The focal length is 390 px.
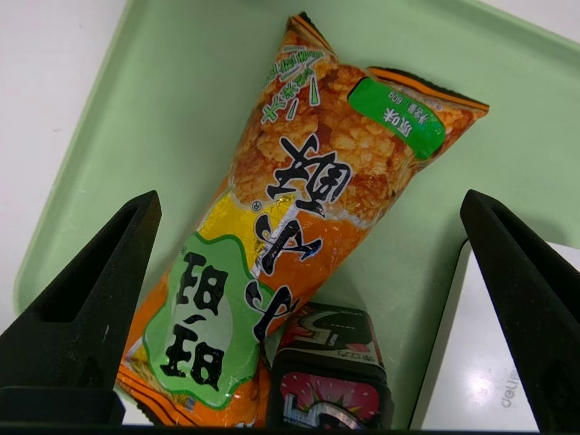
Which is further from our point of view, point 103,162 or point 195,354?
point 103,162

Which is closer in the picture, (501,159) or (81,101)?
(501,159)

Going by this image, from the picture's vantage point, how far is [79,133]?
0.728ft

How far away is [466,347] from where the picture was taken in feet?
0.585

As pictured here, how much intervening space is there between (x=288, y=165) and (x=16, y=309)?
19.9 cm

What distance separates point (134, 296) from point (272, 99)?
10.8 cm

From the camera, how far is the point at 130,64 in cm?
21.8

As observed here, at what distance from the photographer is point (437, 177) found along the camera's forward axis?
0.204 meters

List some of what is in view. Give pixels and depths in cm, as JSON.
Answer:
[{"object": "snack bag", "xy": [310, 182], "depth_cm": 15.3}, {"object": "gum box", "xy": [328, 368], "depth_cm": 13.6}]

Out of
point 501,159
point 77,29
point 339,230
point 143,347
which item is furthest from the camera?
point 77,29

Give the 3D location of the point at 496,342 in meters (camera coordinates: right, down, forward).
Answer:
(0.091, 0.056, 0.176)

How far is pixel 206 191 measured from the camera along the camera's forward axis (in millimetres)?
218

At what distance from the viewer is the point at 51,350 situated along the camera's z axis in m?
0.064

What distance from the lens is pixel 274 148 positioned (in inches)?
6.33

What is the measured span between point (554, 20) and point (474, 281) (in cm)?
13.4

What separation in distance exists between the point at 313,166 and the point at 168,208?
104mm

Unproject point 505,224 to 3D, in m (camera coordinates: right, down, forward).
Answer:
(0.055, 0.002, 0.102)

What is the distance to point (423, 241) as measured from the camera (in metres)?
0.207
